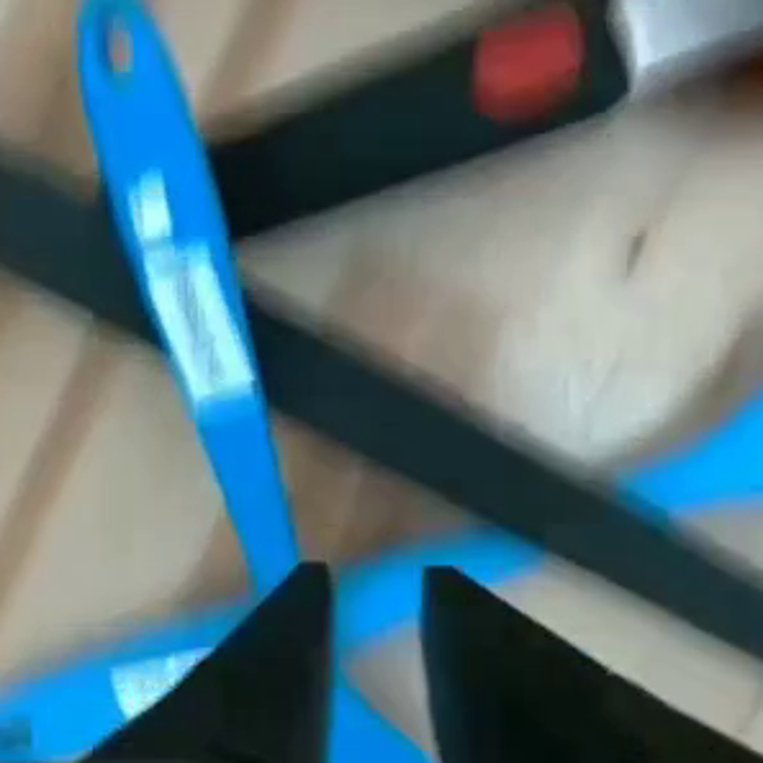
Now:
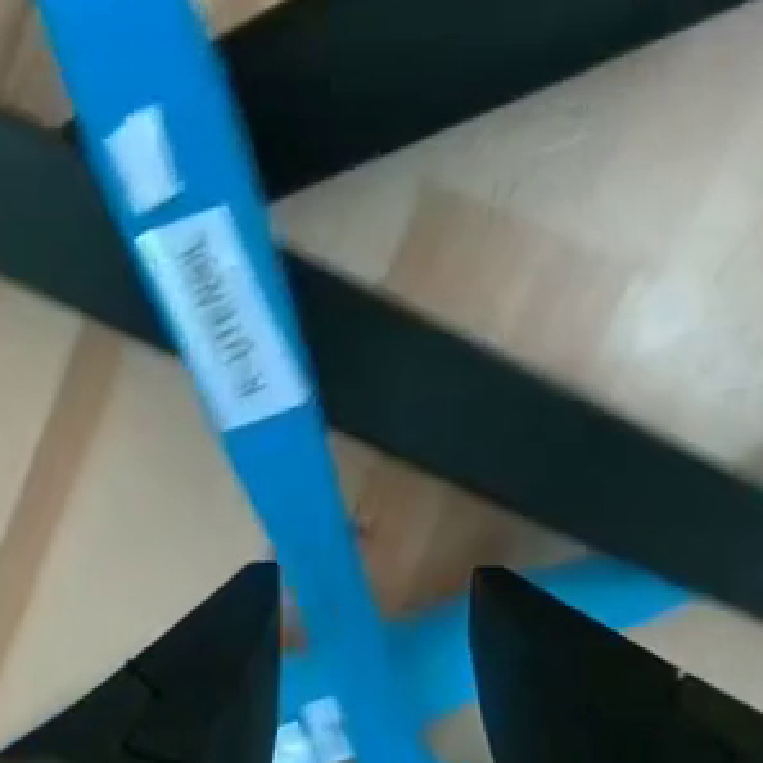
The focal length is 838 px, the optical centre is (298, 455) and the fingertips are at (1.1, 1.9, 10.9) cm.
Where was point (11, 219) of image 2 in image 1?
[44, 246]
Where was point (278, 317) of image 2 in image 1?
[237, 328]
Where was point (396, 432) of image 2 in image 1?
[324, 416]
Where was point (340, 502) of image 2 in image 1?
[280, 471]
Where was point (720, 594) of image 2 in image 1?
[565, 553]
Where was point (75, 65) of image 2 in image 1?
[109, 145]
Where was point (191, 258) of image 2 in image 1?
[176, 277]
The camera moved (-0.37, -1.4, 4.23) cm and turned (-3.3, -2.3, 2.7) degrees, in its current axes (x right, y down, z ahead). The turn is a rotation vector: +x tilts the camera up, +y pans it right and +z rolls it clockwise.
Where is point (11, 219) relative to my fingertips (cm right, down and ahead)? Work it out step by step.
Same point in image 1: (44, 246)
Lens distortion: small
With the camera's turn undone = (44, 246) rotated by (3.3, 2.3, -2.7) degrees = (66, 208)
Shift in x = 66 - 11 = 55 px
Pixels from centre = 66 - 298 = -232 px
Depth = (focal length * move right - pixels from centre * move ahead) / shift = (838 * (-0.37) - (-232) * 4.23) / 55 = (-310.06 - (-981.36)) / 55 = 671.3 / 55 = 12.2 cm
Right of the camera = (x - centre x) * depth / focal length = (11 - 298) * 12.2 / 838 = -4.2 cm
Down from the camera = (y - centre y) * depth / focal length = (219 - 455) * 12.2 / 838 = -3.4 cm
From the fingertips = (right, down, depth) - fingertips = (-4.2, -3.4, 12.2) - (1.1, 1.9, 10.9) = (-5.3, -5.3, 1.3) cm
If I closed now, would that point be between the fingertips? no
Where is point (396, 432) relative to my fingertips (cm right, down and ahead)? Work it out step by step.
Same point in image 1: (324, 416)
Lens distortion: small
With the camera's turn undone = (324, 416) rotated by (3.3, 2.3, -2.7) degrees = (355, 365)
Shift in y = 365 - 432 = -67 px
Pixels from centre = 365 - 455 = -90 px
Depth = (focal length * move down - pixels from centre * move ahead) / shift = (838 * (-1.4) - (-90) * 4.23) / (-67) = (-1173.2 - (-380.7)) / (-67) = -792.5 / (-67) = 11.8 cm
Right of the camera = (x - centre x) * depth / focal length = (396 - 298) * 11.8 / 838 = 1.4 cm
Down from the camera = (y - centre y) * depth / focal length = (432 - 455) * 11.8 / 838 = -0.3 cm
From the fingertips = (right, down, depth) - fingertips = (1.4, -0.3, 11.8) - (1.1, 1.9, 10.9) = (0.3, -2.2, 0.9) cm
If I closed now, would that point be between the fingertips? no
